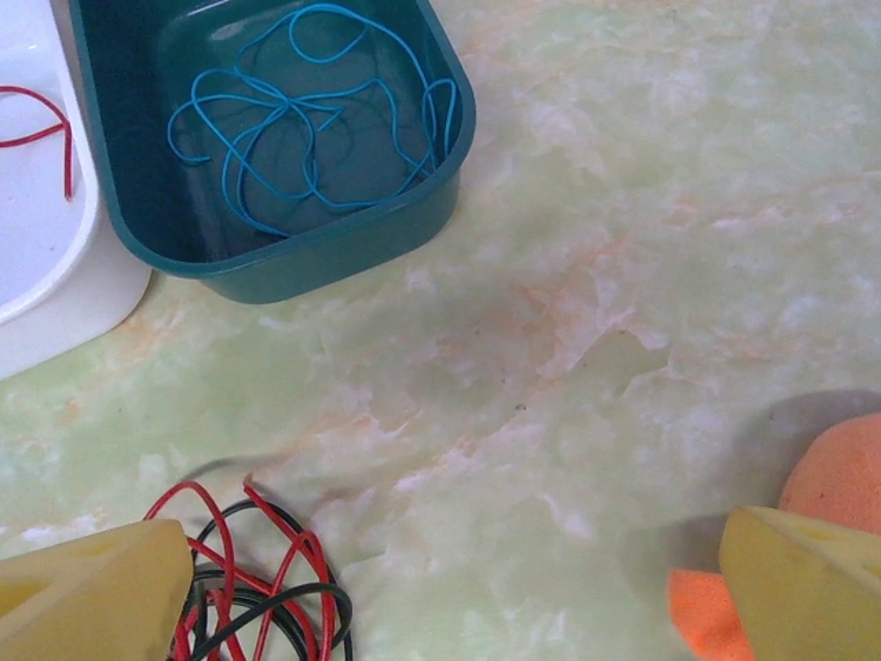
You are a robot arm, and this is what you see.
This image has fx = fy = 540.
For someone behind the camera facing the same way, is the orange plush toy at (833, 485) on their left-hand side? no
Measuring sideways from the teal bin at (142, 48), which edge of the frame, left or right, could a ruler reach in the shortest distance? left
